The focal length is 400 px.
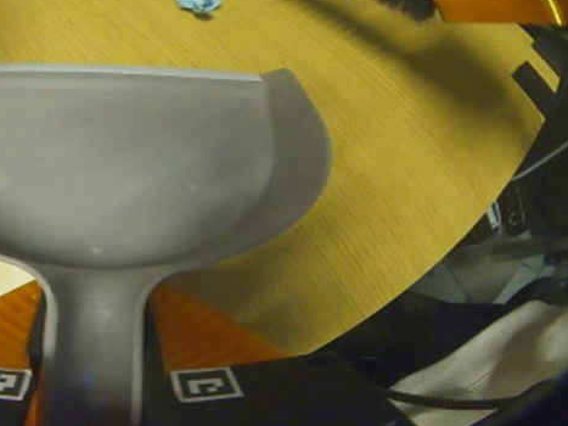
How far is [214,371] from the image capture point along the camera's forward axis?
8.5 centimetres

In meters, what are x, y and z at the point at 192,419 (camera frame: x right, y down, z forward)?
(-0.012, 0.047, 0.067)

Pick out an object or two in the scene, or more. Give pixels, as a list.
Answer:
- grey dustpan (103, 158)

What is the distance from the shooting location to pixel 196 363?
0.095 meters

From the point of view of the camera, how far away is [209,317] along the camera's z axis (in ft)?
0.401

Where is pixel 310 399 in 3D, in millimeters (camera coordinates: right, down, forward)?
(11, 46, 78)

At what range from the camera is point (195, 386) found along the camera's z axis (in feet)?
0.257

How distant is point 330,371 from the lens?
0.295 feet

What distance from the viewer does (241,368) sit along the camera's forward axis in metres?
0.088

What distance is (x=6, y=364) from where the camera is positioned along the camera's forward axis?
71mm

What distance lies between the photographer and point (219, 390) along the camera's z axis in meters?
0.078
